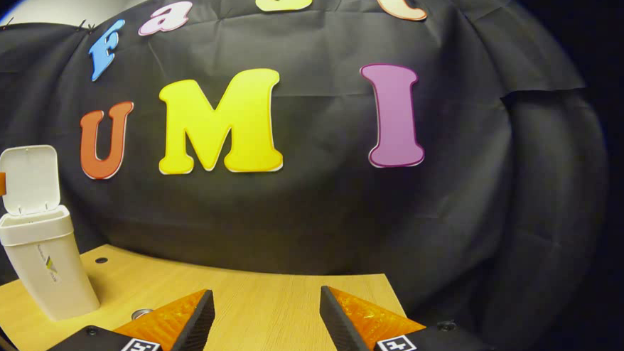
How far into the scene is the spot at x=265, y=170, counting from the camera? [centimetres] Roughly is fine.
55

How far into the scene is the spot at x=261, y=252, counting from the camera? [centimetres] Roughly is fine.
61

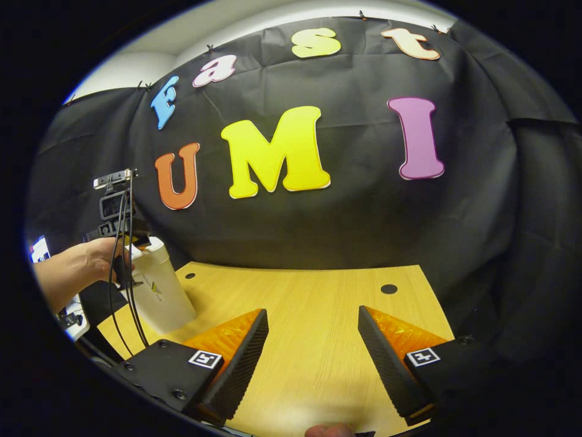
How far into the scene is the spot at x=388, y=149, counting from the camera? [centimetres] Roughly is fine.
48

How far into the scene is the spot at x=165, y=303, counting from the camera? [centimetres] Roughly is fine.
42

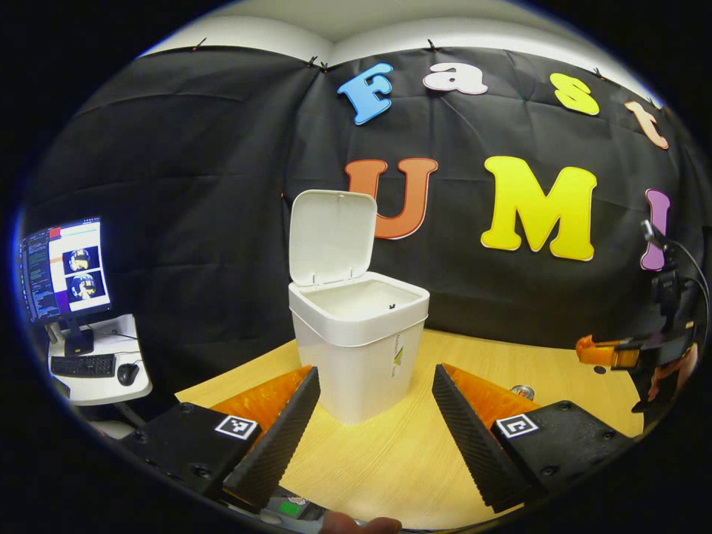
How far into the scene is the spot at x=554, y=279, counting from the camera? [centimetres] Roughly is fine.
48

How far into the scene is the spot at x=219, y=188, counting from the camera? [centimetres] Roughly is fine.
71

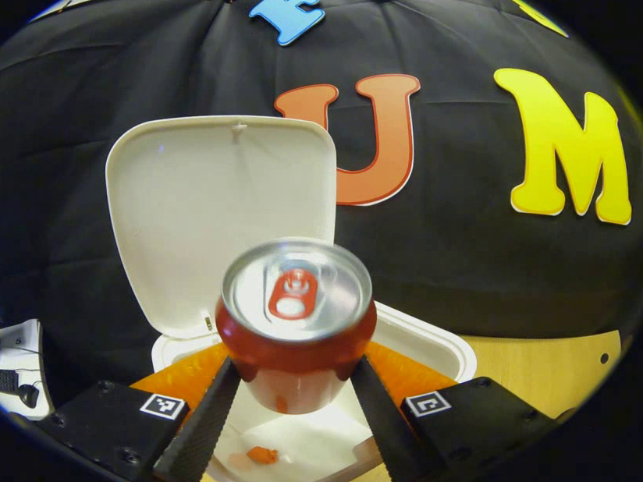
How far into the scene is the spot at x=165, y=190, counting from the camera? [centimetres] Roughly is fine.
15

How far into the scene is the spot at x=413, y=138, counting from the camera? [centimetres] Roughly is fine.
38

